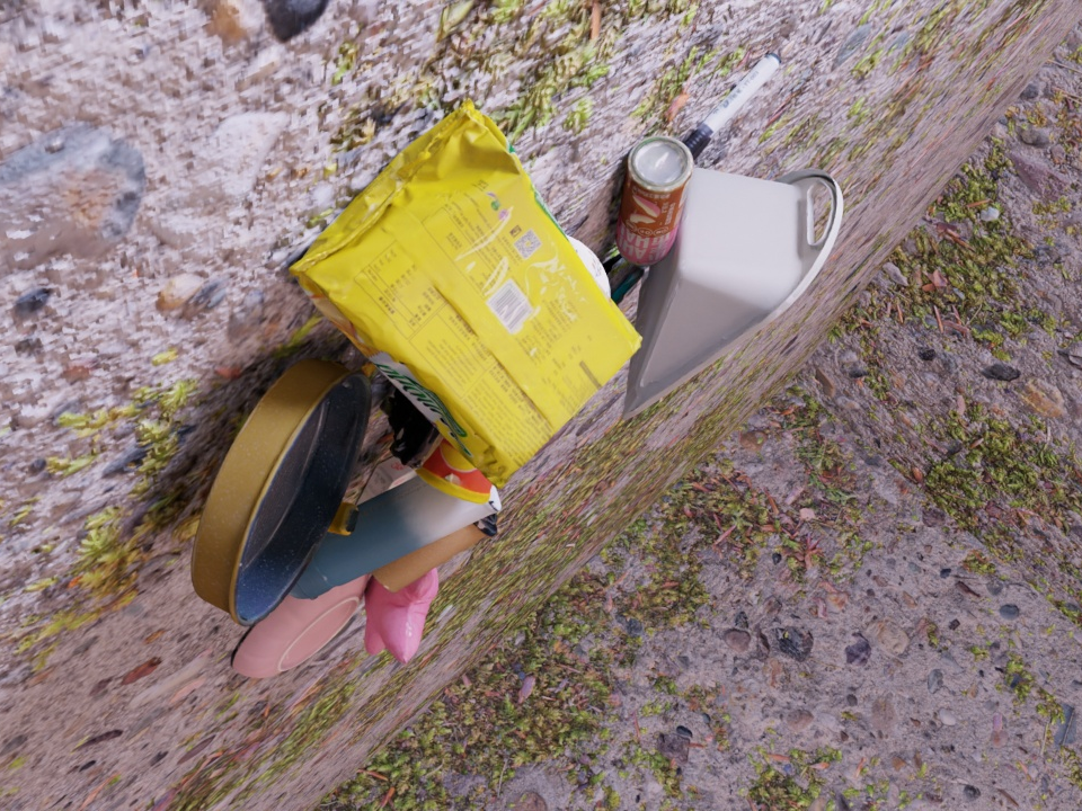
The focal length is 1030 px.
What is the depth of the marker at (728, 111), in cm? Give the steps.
Edge pixels: (775, 53), (689, 149)
Physical size across the line of sight ≈ 12.2 cm
Size in pixels = sqrt((775 - 689)^2 + (149 - 53)^2) = 129 px
Distance = focal length * physical size / size in pixels = 1030 * 12.2 / 129 = 97.4 cm
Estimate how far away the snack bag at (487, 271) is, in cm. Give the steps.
Edge pixels: (369, 184), (584, 407)
Physical size across the line of sight ≈ 20.3 cm
Size in pixels = sqrt((584 - 369)^2 + (407 - 184)^2) = 310 px
Distance = focal length * physical size / size in pixels = 1030 * 20.3 / 310 = 67.4 cm
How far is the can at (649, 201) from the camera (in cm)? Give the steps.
Edge pixels: (666, 136), (636, 265)
Physical size across the line of sight ≈ 12.3 cm
Size in pixels = sqrt((666 - 636)^2 + (265 - 136)^2) = 132 px
Distance = focal length * physical size / size in pixels = 1030 * 12.3 / 132 = 96.0 cm
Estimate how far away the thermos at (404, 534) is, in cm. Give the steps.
Edge pixels: (289, 594), (498, 492)
Physical size across the line of sight ≈ 21.8 cm
Size in pixels = sqrt((498 - 289)^2 + (594 - 492)^2) = 233 px
Distance = focal length * physical size / size in pixels = 1030 * 21.8 / 233 = 96.4 cm
